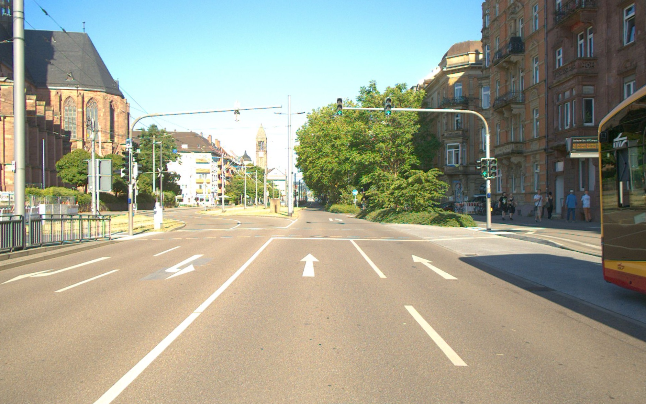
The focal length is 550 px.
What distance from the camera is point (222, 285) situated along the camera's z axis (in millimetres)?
10092

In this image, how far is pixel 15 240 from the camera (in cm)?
1527

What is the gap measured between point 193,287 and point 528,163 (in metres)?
35.9

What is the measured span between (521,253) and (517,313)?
27.4 ft

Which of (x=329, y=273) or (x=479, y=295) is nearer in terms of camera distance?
(x=479, y=295)

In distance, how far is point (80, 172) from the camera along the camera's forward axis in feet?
234

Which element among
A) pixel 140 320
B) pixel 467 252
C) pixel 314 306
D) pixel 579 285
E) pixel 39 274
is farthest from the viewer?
pixel 467 252

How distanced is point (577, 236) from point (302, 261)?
31.8 ft

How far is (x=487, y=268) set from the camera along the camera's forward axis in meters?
12.9

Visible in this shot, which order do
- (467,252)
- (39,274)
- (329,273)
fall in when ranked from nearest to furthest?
(329,273) < (39,274) < (467,252)

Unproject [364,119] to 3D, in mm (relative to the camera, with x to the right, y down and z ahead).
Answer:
(5015, -9409, 66357)

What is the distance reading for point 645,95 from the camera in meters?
8.00

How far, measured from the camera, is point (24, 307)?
8586 millimetres

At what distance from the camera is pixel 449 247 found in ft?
59.2

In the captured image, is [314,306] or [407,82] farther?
[407,82]

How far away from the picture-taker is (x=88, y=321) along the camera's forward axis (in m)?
7.29

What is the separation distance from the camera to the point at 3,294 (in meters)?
9.88

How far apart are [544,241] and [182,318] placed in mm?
14041

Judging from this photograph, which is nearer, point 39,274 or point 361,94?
point 39,274

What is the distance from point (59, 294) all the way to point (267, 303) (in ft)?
12.9

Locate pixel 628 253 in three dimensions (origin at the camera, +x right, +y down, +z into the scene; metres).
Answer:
(4.80, 0.77, 8.68)

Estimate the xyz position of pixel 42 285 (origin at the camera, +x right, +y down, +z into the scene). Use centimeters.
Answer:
(-541, 154, 1074)

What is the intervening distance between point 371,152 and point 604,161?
61.7 meters
